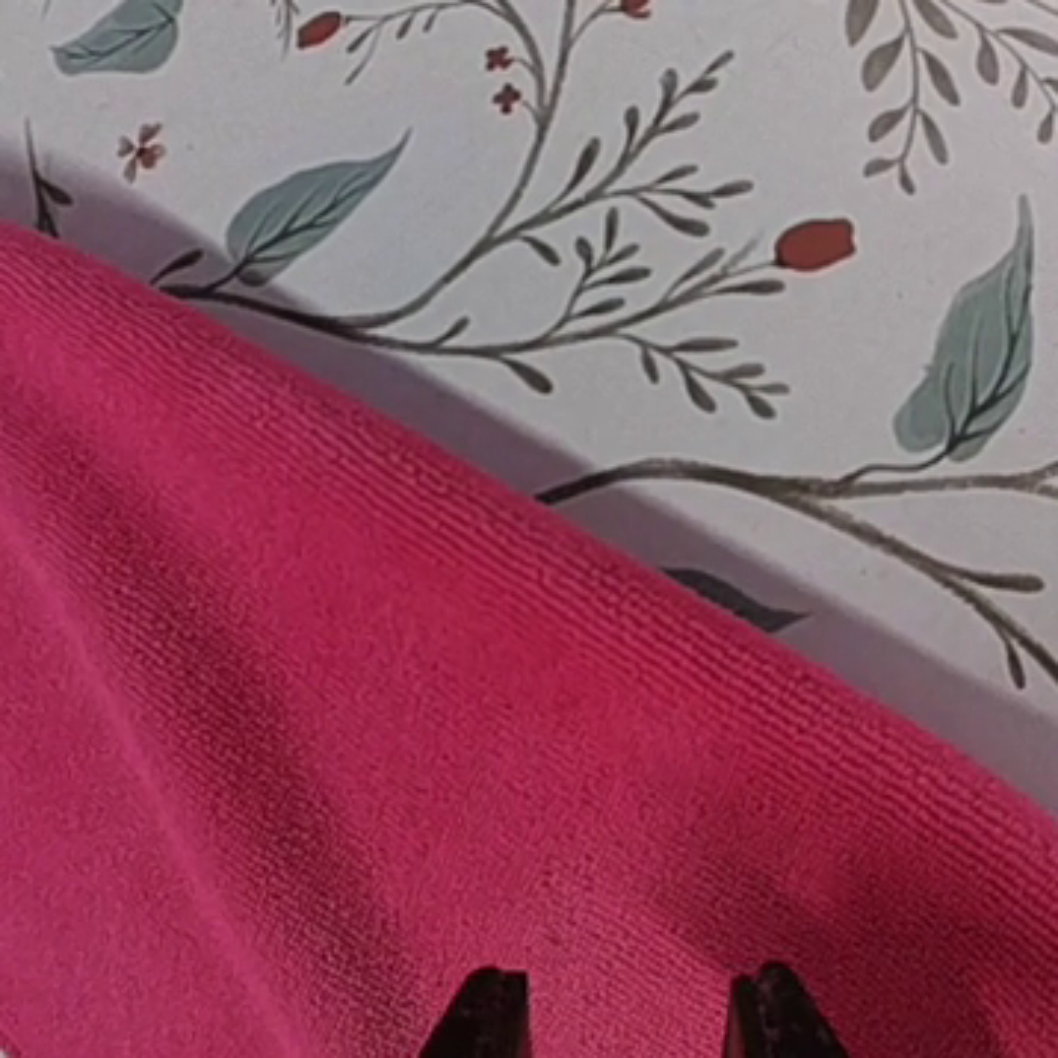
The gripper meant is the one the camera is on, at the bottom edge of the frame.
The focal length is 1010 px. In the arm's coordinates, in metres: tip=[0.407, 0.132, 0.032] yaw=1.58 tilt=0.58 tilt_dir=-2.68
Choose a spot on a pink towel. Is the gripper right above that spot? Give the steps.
Pink towel: pixel (226, 725)
Going straight down, the gripper lands at: (669, 943)
Error right in the image ≈ -0.059 m
Error up in the image ≈ 0.025 m
Image right, in the arm's axes = (cos(yaw), sin(yaw)) = (cos(1.58), sin(1.58)) = (-0.009, 1.000)
Image up, in the arm's axes = (-sin(yaw), cos(yaw)) = (-1.000, -0.009)
Move = error right × image right + error up × image up = -0.059 × (-0.009, 1.000) + 0.025 × (-1.000, -0.009) = (-0.024, -0.059) m
New position = tip + move = (0.407, 0.132) + (-0.024, -0.059) = (0.383, 0.073) m
Distance to move = √((-0.024)² + (-0.059)²) = 0.064 m
Lined up (within 0.02 m)? 0.064 ≥ 0.02, so no
